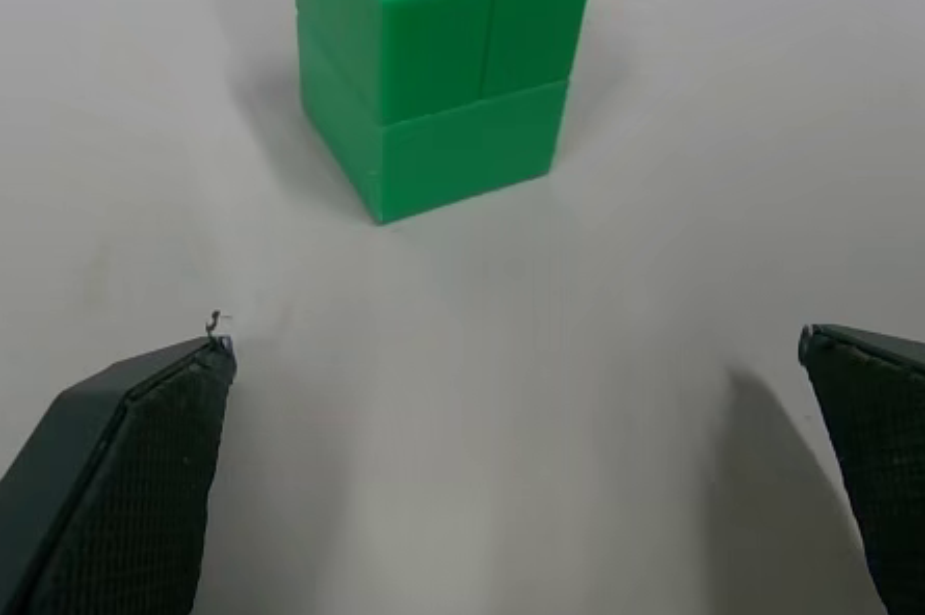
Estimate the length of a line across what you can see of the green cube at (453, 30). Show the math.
Physical size ≈ 4.1 cm
Edge pixels: (299, 40), (581, 23)
Size in the image = √((581 - 299)² + (40 - 23)²) = 283 px
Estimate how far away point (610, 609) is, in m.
0.090
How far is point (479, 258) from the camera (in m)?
0.121
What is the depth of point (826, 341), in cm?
9.3
